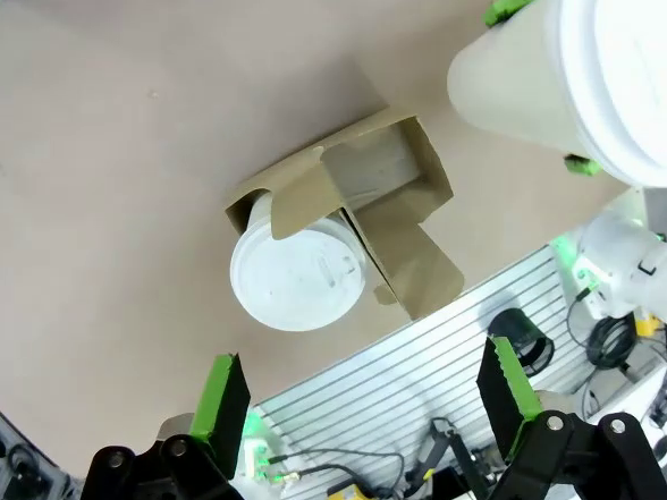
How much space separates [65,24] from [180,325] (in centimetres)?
36.7

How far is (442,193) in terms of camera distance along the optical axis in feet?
1.27

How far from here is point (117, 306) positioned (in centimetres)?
43.7

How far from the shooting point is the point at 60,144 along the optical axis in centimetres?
36.3

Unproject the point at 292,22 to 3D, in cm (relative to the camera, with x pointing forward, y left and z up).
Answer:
(35.3, 4.0, 21.9)

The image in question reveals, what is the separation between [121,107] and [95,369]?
333mm

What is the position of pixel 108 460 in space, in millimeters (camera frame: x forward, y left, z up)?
(82, 56, -52)

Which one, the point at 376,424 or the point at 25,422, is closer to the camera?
the point at 25,422

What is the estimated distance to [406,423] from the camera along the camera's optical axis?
71.8 cm

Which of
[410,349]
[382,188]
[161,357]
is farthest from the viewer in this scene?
[410,349]

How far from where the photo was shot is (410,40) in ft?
1.22

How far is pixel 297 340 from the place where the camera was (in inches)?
18.91

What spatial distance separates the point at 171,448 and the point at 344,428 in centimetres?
67.4

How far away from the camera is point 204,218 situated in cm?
41.3

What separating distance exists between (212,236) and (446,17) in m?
0.34

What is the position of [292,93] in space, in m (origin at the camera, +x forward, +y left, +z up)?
(0.379, 0.040, 0.152)

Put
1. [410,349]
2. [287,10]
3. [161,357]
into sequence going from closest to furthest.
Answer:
[287,10] < [161,357] < [410,349]

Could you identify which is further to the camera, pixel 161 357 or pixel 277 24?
pixel 161 357

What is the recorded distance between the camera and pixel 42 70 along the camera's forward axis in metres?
0.33

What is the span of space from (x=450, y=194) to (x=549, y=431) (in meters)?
0.31

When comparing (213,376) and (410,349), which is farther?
(410,349)

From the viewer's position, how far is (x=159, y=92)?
14.24 inches

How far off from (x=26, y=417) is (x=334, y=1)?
2.349 ft
